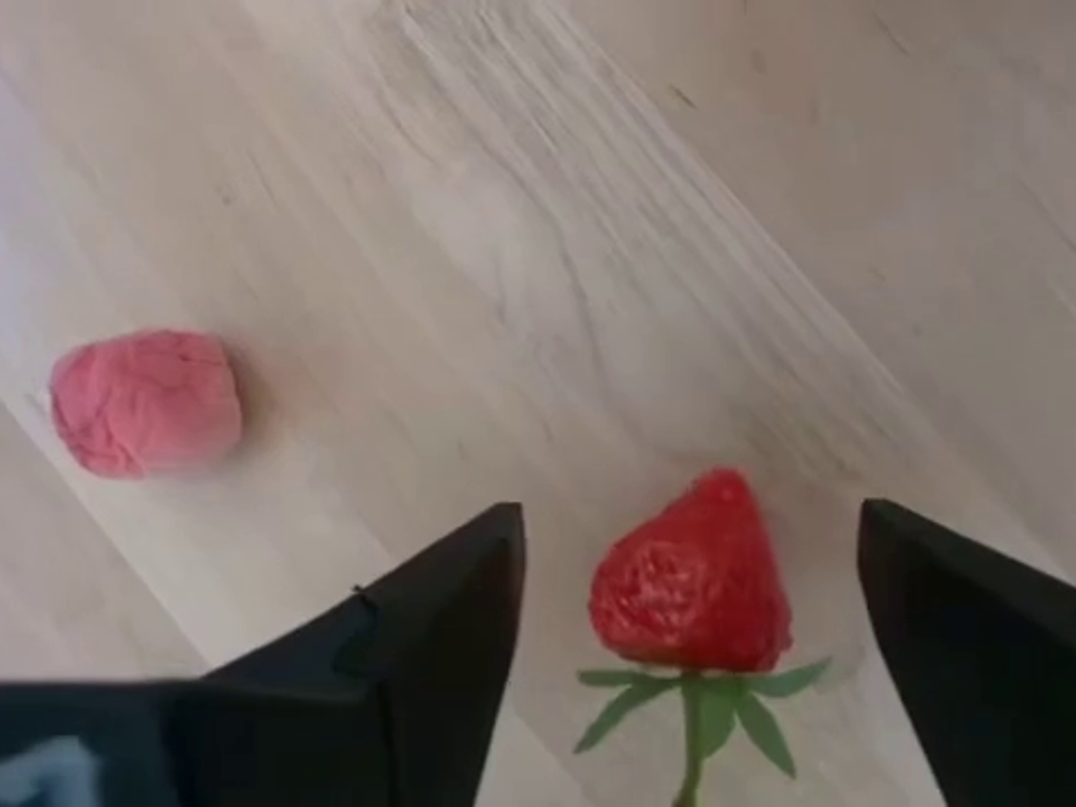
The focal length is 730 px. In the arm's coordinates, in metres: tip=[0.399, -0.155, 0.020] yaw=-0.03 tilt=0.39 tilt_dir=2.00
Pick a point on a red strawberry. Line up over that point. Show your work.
Red strawberry: pixel (689, 588)
Going straight down, the gripper lands at: (689, 531)
Gap right in the picture ≈ 0.000 m
Gap up in the picture ≈ -0.007 m
Picture right, in the arm's axes = (cos(yaw), sin(yaw)) = (cos(-0.03), sin(-0.03)) = (1.000, -0.030)
Picture up, in the arm's axes = (-sin(yaw), cos(yaw)) = (0.030, 1.000)
Move = gap right × picture right + gap up × picture up = 0.000 × (1.000, -0.030) + (-0.007) × (0.030, 1.000) = (0.000, -0.007) m
Target = tip + move = (0.399, -0.155) + (0.000, -0.007) = (0.399, -0.162) m
Distance to move = √(0.000² + (-0.007)²) = 0.007 m
Already lined up (within 0.02 m)? 0.007 < 0.02, so yes
